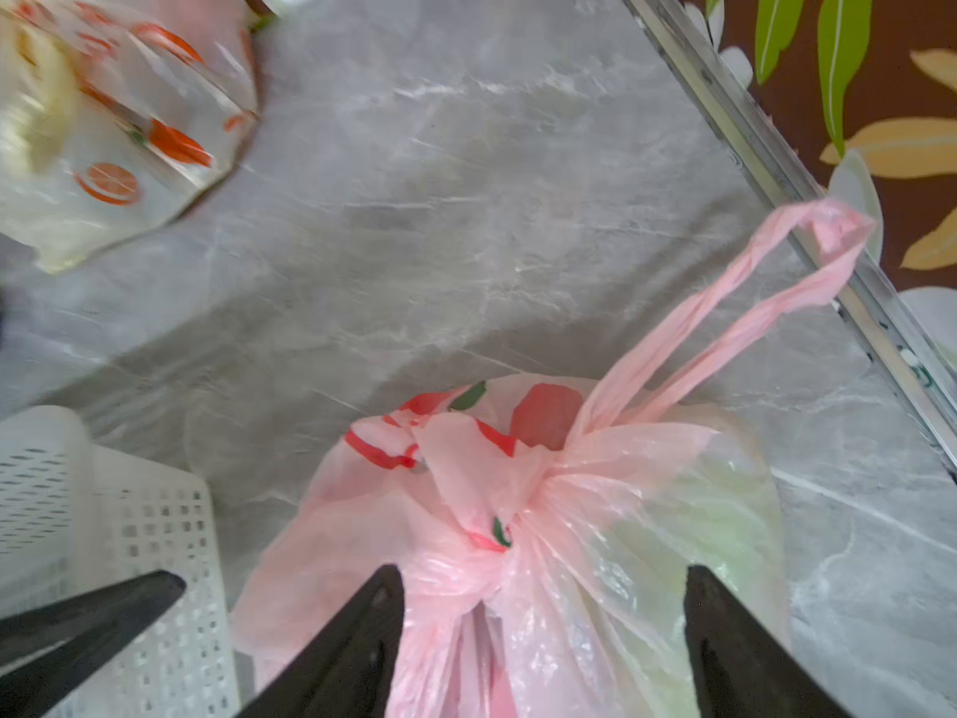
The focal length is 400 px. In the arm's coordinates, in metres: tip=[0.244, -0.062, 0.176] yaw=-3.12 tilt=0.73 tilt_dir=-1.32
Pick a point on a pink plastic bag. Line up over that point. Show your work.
Pink plastic bag: pixel (543, 497)
Spot straight below the gripper: (573, 541)
Error right in the image ≈ -0.012 m
Error up in the image ≈ 0.014 m
Image right, in the arm's axes = (cos(yaw), sin(yaw)) = (cos(-3.12), sin(-3.12)) = (-1.000, -0.022)
Image up, in the arm's axes = (-sin(yaw), cos(yaw)) = (0.022, -1.000)
Move = error right × image right + error up × image up = -0.012 × (-1.000, -0.022) + 0.014 × (0.022, -1.000) = (0.012, -0.014) m
Target = tip + move = (0.244, -0.062) + (0.012, -0.014) = (0.256, -0.076) m
Distance to move = √(0.012² + (-0.014)²) = 0.018 m
Lined up before moving (within 0.02 m)? 0.018 < 0.02, so yes
